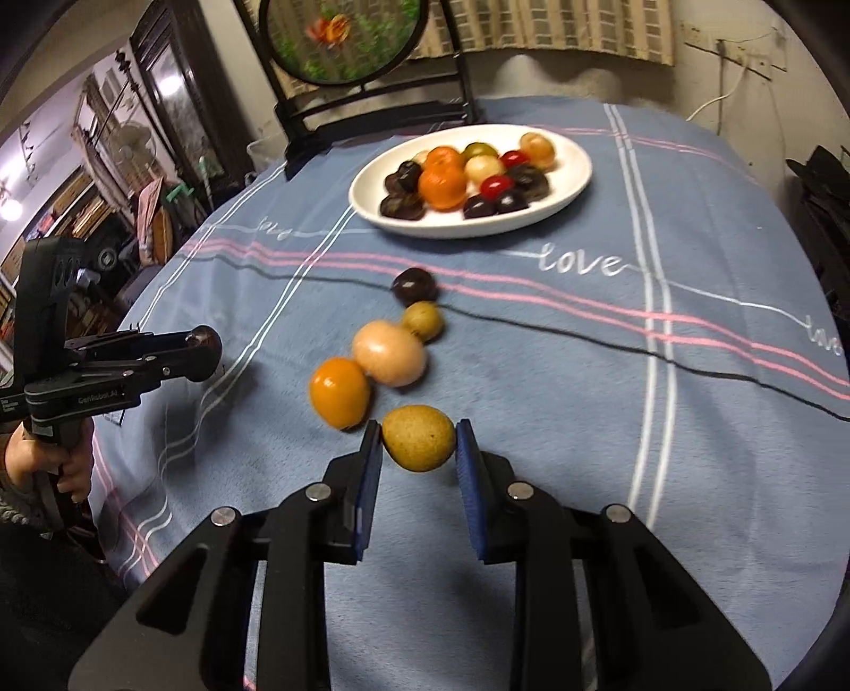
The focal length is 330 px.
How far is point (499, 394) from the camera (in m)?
0.184
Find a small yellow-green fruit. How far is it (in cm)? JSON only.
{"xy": [418, 437], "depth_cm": 10.8}
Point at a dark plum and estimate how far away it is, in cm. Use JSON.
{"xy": [415, 286], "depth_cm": 23.0}
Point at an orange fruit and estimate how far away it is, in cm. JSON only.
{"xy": [340, 392], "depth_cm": 18.0}
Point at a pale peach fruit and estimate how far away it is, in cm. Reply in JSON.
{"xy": [389, 352], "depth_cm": 18.3}
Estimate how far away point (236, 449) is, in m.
0.202
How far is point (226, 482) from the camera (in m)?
0.186
